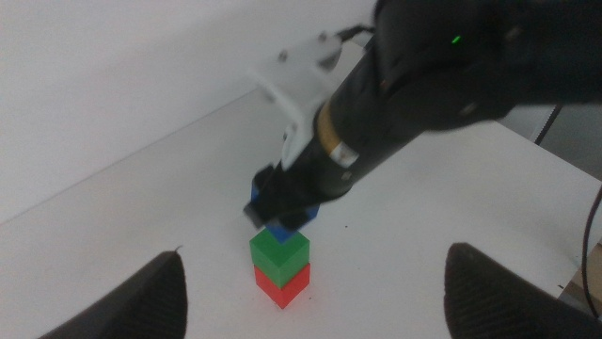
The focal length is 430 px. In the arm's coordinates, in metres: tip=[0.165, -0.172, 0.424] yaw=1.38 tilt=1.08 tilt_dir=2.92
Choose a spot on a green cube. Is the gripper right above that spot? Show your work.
Green cube: pixel (280, 259)
Going straight down, the gripper lands: below the picture
Error right in the picture: about -0.013 m
Error up in the picture: about 0.178 m
Picture right, in the arm's axes = (cos(yaw), sin(yaw)) = (cos(1.38), sin(1.38)) = (0.190, 0.982)
Picture up, in the arm's axes = (-sin(yaw), cos(yaw)) = (-0.982, 0.190)
Move = error right * picture right + error up * picture up = -0.013 * (0.190, 0.982) + 0.178 * (-0.982, 0.190) = (-0.177, 0.021) m
Goal = tip + move = (0.165, -0.172) + (-0.177, 0.021) = (-0.012, -0.151) m
Distance to move = sqrt((-0.177)^2 + 0.021^2) = 0.178 m
Lined up (within 0.02 m)? 0.178 >= 0.02, so no
